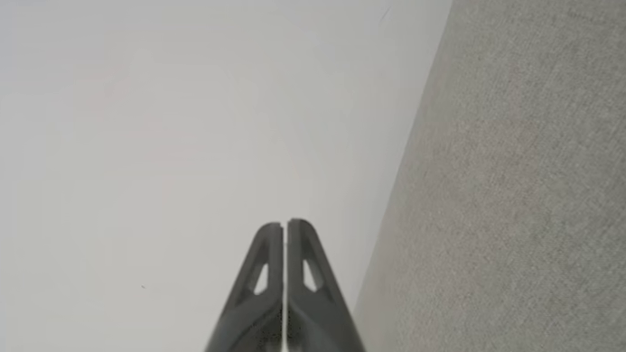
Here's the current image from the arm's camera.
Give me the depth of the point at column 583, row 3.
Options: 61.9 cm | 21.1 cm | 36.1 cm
21.1 cm
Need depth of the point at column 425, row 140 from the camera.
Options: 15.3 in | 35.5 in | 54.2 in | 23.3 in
15.3 in
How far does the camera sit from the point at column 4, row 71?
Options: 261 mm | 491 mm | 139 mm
491 mm
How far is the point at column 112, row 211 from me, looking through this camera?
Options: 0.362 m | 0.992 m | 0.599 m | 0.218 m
0.599 m
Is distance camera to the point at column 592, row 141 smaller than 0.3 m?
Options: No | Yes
Yes
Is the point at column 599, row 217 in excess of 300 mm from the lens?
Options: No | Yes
No
